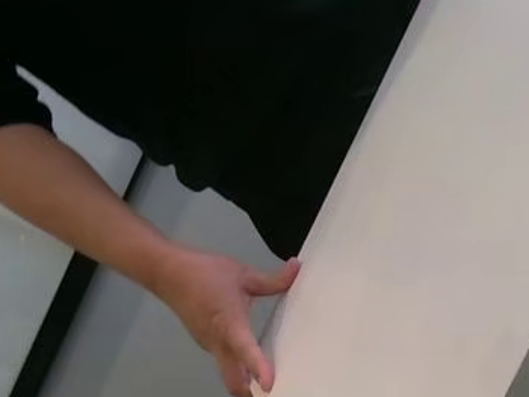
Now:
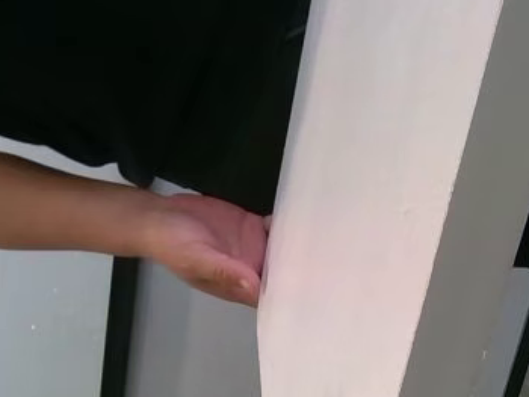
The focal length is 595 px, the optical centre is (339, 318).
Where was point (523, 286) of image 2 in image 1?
out of view
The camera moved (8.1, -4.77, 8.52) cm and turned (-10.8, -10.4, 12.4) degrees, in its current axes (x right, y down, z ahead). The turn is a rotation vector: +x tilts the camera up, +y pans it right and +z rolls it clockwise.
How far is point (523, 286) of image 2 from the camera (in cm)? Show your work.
Match in image 1: out of view, so can't triangulate
Depth ≈ 151.0 cm
